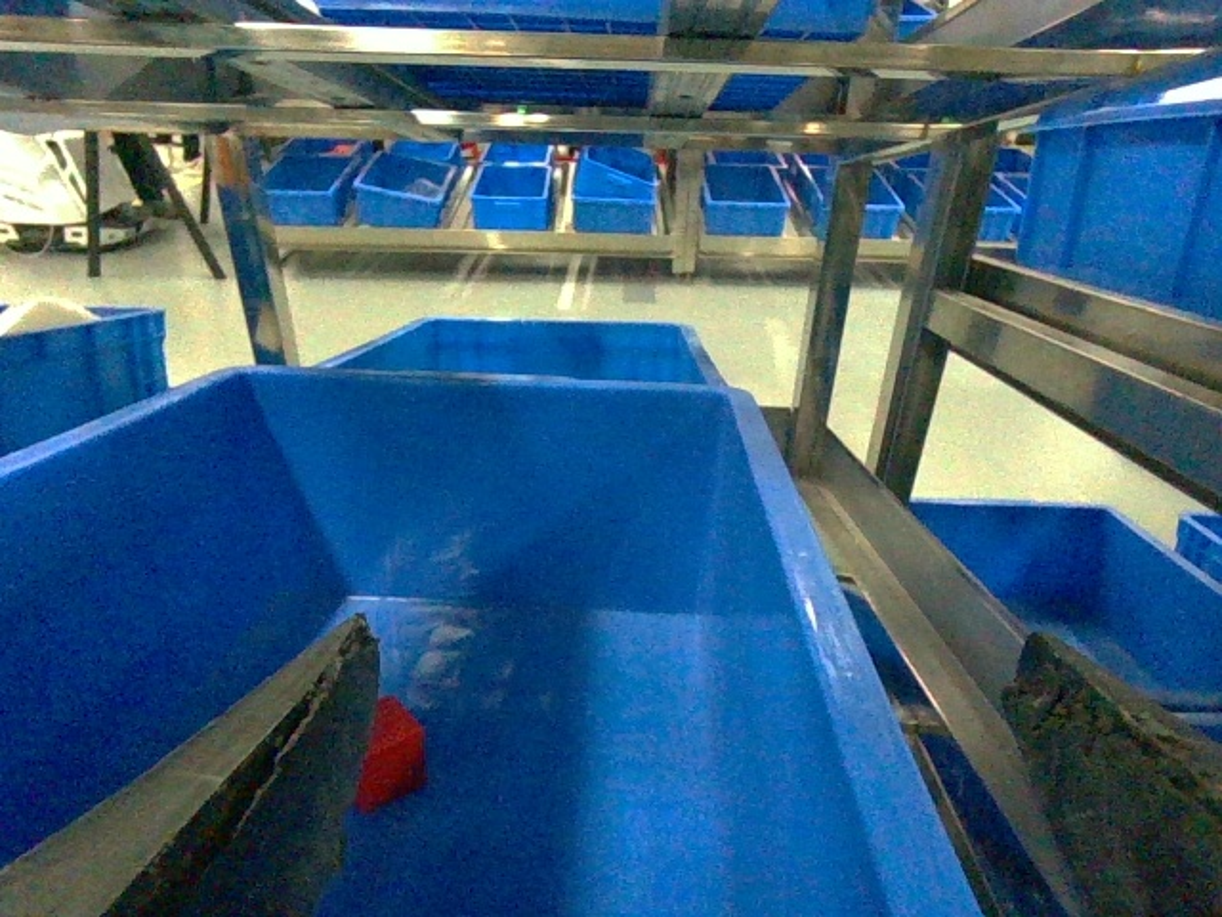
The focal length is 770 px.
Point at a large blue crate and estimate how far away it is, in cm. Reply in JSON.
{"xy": [617, 352], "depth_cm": 94.7}
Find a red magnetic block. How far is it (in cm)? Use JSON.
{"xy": [392, 772], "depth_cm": 37.9}
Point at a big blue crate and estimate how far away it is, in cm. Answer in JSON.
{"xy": [701, 746], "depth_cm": 43.6}
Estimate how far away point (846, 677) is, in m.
0.214
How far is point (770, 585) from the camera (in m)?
0.300
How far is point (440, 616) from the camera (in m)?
0.553
